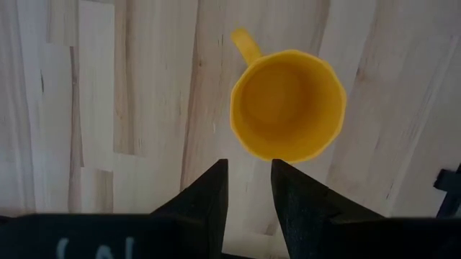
### Compute the lateral displacement of the yellow-orange mug from the center of the fingertips. Use metres.
right 0.054 m

### Report the distance the yellow handle lies ahead of the fingertips along the gripper's heading. Use metres.
about 0.099 m

### To aim the TCP right at the yellow handle, is that up or down in the image?
up

### What advance is still needed to bring the fingertips level with the yellow-orange mug (metres)?
about 0.167 m

